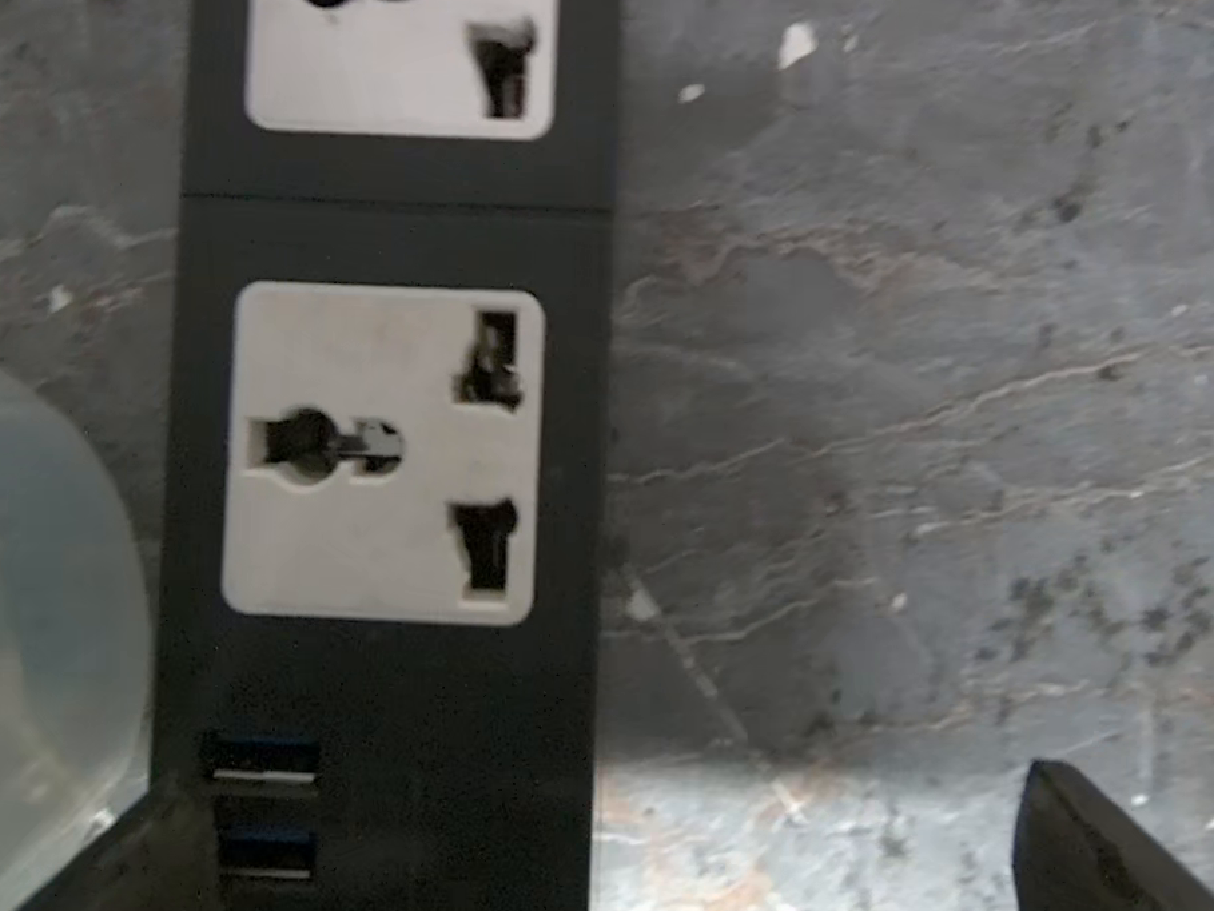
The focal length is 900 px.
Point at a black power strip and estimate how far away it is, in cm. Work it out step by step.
Pixel: (382, 743)
Endpoints: (172, 420), (604, 435)
Apparent size = sqrt((604 - 172)**2 + (435 - 420)**2) = 432 px
Physical size ~ 4.7 cm
Depth = focal length * physical size / apparent size = 900 * 4.7 / 432 = 9.8 cm
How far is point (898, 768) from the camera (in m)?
0.125
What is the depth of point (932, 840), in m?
0.124
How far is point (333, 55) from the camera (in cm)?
9.8
